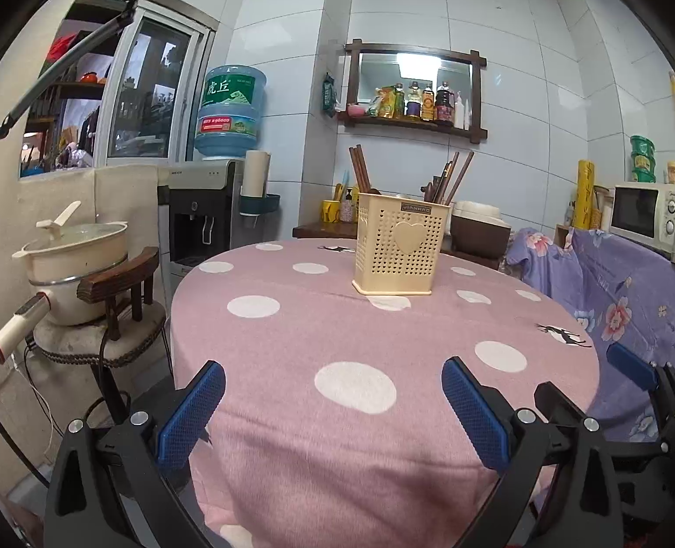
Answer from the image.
> What's the distance to the point at [409, 499] from the camera position? (Unit: cm)
12.3
> Report the depth value at the point at [319, 187]. (Unit: cm)
123.2
> Check if the point at [520, 193] is closer to camera than the point at [508, 282]. Answer yes or no.
No
> So how far is the point at [409, 499] from the point at [389, 171]? (Unit: cm)
137.4
> Looking at this photo, what's the depth of the point at [389, 171]? (Unit: cm)
129.9
